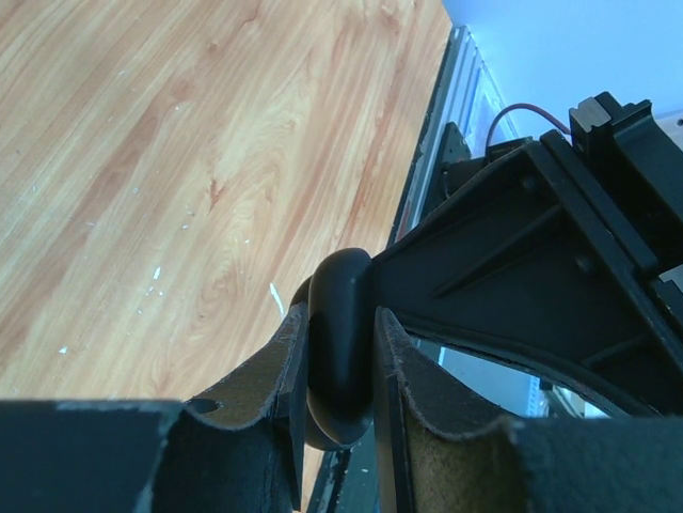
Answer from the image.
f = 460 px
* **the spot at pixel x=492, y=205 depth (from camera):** 144 millimetres.
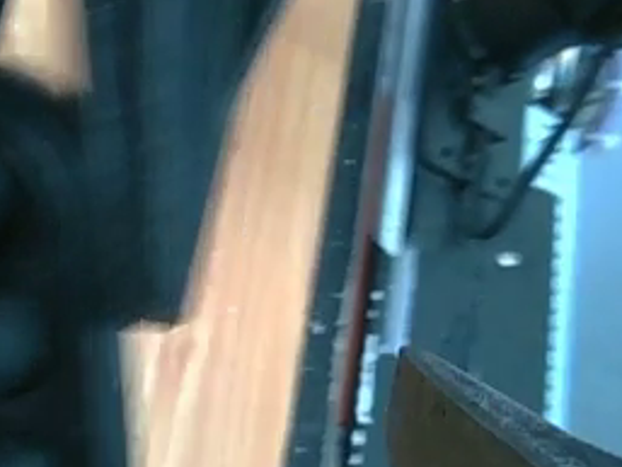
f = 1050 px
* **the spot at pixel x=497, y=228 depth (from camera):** 576 millimetres.
